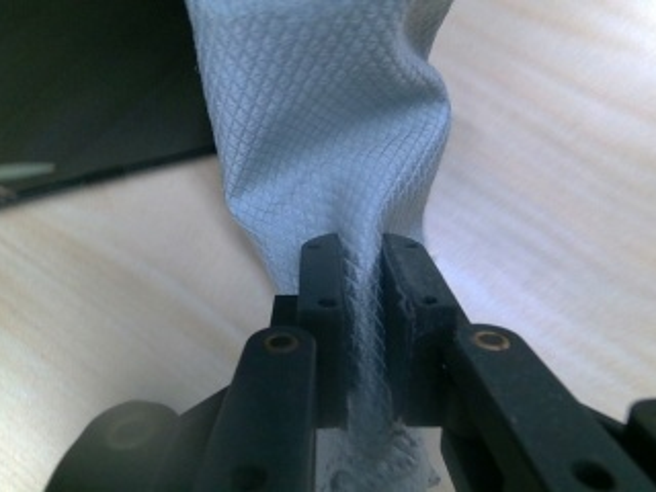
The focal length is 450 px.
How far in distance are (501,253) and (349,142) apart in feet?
0.201

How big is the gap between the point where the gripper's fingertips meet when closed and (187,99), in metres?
0.063

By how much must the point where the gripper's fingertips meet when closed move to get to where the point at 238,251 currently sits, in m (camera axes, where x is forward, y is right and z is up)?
(0.023, -0.034, 0.005)

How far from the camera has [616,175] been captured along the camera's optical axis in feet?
0.453

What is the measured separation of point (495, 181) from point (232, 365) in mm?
97

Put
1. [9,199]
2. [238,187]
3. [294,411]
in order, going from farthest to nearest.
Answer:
[9,199] → [238,187] → [294,411]

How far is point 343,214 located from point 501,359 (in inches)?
1.80

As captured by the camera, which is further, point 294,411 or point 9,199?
point 9,199

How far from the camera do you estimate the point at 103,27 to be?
8.9cm

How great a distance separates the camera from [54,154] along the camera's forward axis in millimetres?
121

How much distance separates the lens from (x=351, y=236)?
93 mm

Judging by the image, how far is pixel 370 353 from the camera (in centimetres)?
8.8

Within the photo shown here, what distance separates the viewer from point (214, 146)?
139 millimetres

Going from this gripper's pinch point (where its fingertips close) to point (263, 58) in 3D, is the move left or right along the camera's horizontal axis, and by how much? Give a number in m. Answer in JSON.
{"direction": "left", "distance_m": 0.021}

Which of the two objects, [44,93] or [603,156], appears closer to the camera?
[44,93]

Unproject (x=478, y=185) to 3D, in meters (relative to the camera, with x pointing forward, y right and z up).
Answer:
(0.138, 0.046, 0.019)

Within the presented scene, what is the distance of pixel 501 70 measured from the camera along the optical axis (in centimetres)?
14.5

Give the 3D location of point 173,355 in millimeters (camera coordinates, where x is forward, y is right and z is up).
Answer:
(131, -46, -32)

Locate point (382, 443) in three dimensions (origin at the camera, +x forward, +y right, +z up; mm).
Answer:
(87, 11, -38)

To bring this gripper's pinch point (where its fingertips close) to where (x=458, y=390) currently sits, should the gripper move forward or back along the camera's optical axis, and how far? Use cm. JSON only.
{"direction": "back", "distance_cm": 4.4}

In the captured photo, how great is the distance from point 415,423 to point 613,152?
0.113 m

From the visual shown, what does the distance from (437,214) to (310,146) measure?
5.0 centimetres

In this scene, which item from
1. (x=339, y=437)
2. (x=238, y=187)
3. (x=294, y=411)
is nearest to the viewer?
(x=294, y=411)

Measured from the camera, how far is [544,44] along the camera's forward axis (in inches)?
5.74

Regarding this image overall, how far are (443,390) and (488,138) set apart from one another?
0.305 feet

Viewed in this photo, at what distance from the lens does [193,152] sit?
0.139 meters

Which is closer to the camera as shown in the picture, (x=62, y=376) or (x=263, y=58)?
(x=263, y=58)
